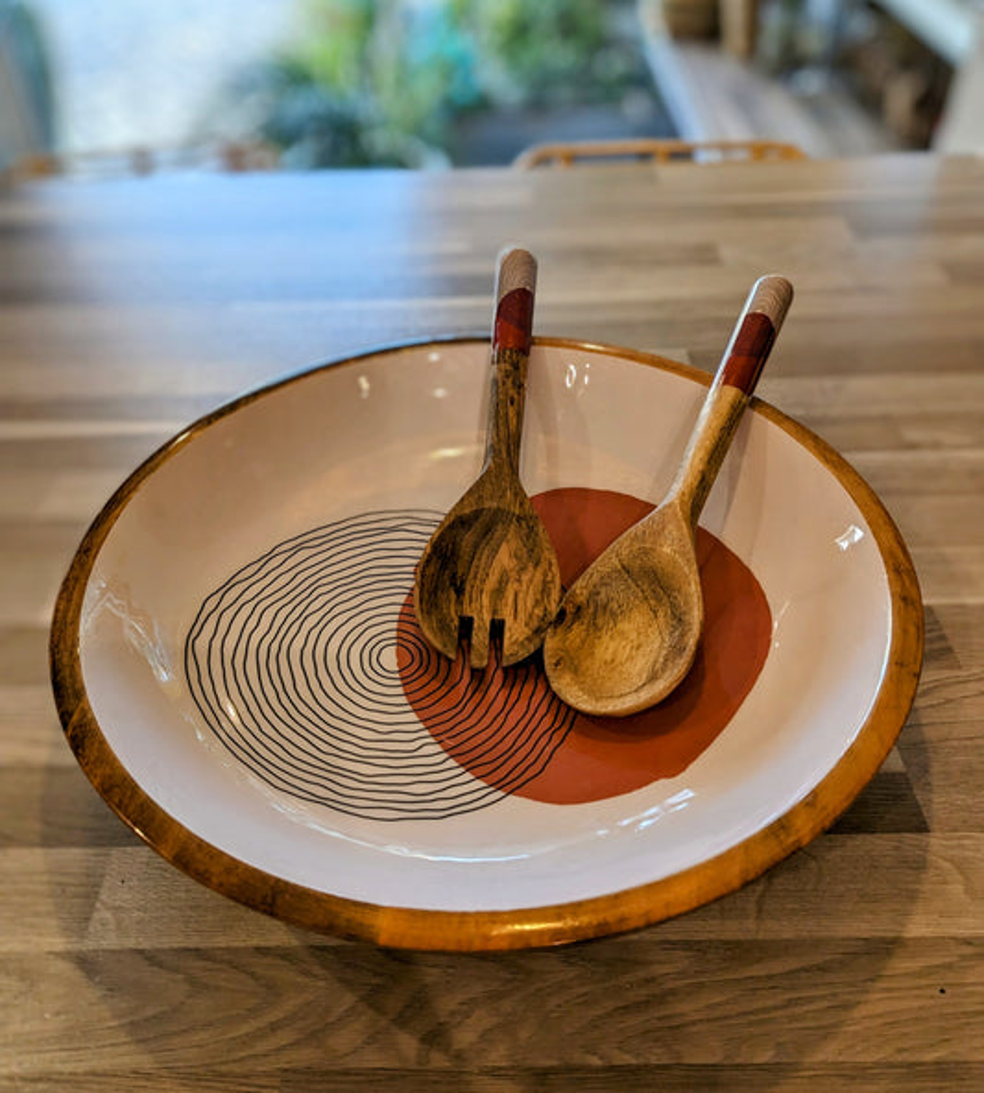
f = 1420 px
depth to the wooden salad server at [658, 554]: 637 millimetres.
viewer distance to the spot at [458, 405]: 741 millimetres.
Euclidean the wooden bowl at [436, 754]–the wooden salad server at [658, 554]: 134 millimetres.
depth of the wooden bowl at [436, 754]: 601 millimetres.
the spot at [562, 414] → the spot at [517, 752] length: 201 millimetres.
